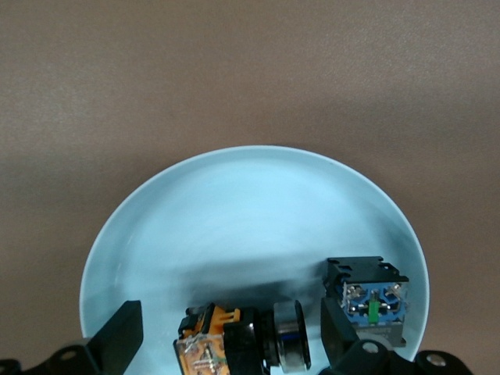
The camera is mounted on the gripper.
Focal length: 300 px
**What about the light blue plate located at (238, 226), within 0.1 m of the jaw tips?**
Yes

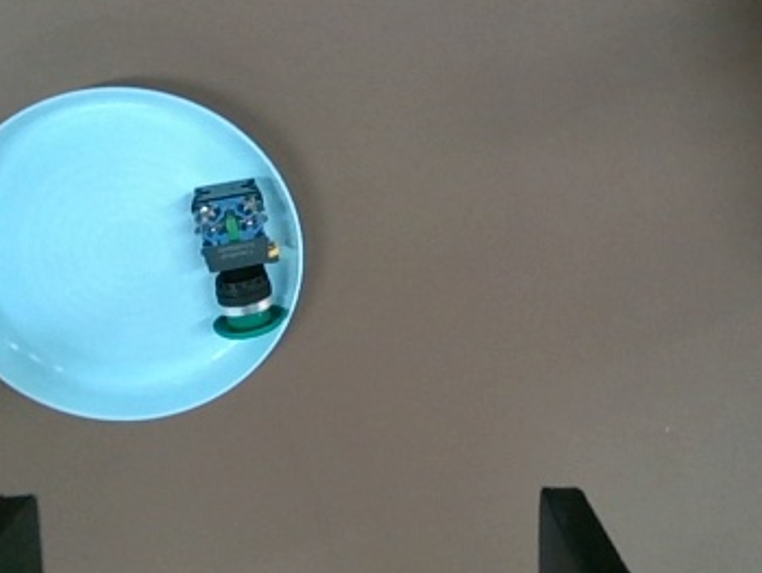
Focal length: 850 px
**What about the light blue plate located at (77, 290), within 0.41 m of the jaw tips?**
Yes

